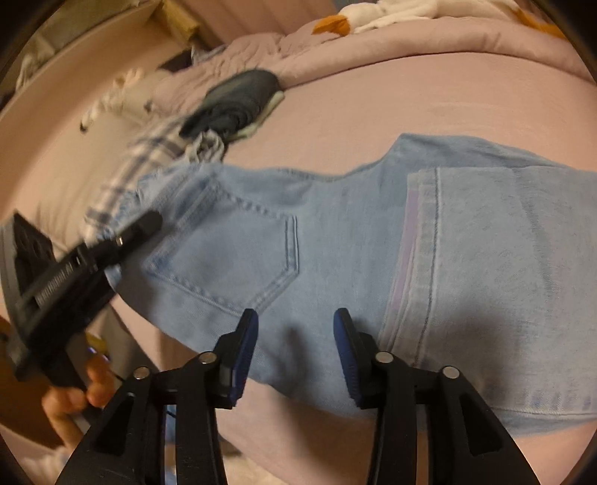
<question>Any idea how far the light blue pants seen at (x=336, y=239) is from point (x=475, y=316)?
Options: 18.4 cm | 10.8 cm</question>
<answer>10.8 cm</answer>
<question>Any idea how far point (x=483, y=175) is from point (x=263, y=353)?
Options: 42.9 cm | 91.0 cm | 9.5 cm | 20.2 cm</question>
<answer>20.2 cm</answer>
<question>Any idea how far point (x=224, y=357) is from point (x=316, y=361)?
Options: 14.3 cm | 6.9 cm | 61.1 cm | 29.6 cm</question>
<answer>6.9 cm</answer>
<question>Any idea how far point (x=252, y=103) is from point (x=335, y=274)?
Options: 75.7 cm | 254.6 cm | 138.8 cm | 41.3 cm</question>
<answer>41.3 cm</answer>
